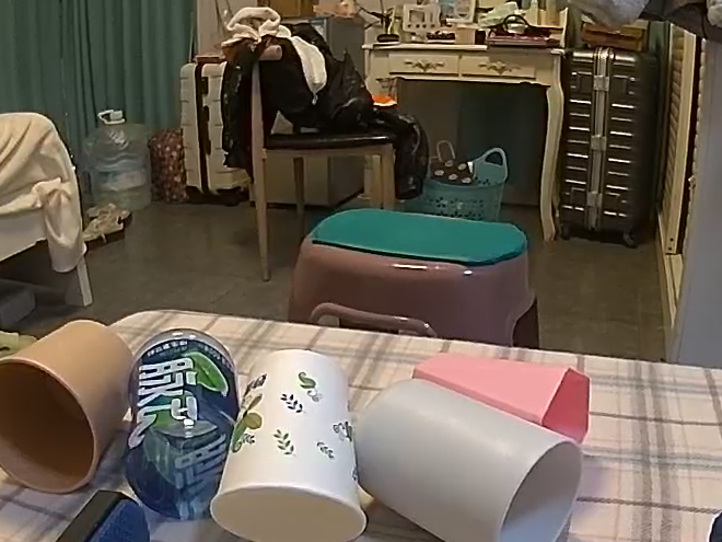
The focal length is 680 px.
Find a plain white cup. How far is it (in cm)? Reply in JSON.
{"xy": [489, 481], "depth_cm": 27.3}
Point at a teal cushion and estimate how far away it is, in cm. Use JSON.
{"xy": [362, 229], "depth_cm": 97.6}
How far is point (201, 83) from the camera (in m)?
2.71
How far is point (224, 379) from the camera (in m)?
0.38
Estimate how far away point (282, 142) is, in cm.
194.6
